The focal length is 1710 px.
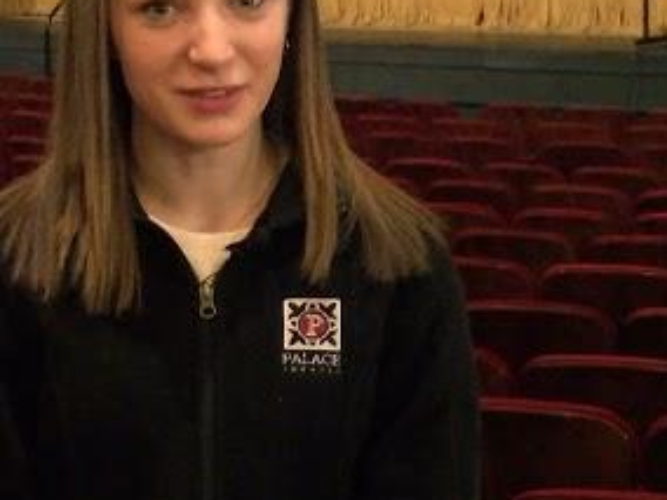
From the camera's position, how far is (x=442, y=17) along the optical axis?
12.1 m

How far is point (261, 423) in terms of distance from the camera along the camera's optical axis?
4.75 feet

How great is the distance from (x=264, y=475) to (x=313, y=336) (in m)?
0.12

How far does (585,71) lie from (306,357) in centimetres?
883

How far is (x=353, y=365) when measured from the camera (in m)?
1.45

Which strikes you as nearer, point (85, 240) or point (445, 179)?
point (85, 240)

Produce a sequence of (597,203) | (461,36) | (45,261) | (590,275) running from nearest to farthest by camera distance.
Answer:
(45,261) → (590,275) → (597,203) → (461,36)

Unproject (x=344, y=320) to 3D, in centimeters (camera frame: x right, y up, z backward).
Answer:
(1, -6, -145)

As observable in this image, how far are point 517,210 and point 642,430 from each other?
8.19 ft

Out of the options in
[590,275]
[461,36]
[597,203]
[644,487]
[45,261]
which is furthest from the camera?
[461,36]

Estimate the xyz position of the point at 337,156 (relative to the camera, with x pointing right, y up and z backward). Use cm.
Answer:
(0, 8, -152)

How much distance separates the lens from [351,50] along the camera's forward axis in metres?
11.0

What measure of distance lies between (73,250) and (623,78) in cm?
881

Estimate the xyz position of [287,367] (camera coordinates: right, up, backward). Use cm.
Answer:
(-4, -10, -145)

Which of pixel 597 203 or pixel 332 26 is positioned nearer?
pixel 597 203

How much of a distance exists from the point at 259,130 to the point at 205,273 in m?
0.14

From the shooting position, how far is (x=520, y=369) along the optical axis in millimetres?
3259

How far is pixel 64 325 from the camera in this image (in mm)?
1413

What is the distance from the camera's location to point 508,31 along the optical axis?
1180cm

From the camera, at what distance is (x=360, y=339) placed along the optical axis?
4.77 feet

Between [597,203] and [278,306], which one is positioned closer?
[278,306]

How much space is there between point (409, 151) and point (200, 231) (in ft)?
16.6

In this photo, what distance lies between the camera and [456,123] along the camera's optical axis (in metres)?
7.55
